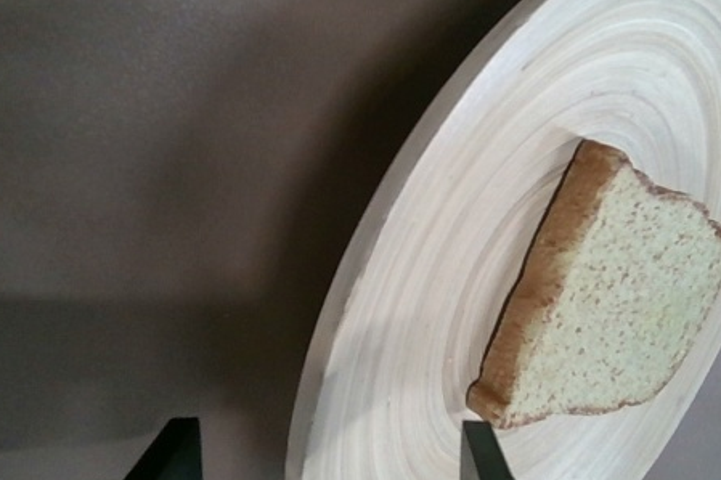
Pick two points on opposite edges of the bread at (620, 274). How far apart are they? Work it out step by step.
Real size ~ 11.0 cm
Edges: (554, 414), (663, 186)
Size in pixels = sqrt((663 - 554)**2 + (414 - 186)**2) = 253 px
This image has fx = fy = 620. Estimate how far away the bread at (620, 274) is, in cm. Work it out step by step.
Distance from the camera = focal length * real size / size in pixels = 620 * 11.0 / 253 = 27.0 cm
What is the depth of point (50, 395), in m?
0.154
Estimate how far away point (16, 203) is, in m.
0.134
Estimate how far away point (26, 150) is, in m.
0.131
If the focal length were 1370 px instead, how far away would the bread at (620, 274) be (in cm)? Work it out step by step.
Distance from the camera = focal length * real size / size in pixels = 1370 * 11.0 / 253 = 59.6 cm
